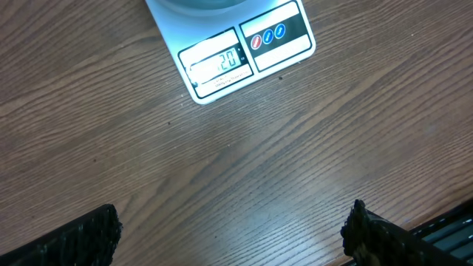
left/right + up/down from the gripper axis to the white scale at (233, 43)
[mm]
3 millimetres to the left, 45 millimetres up
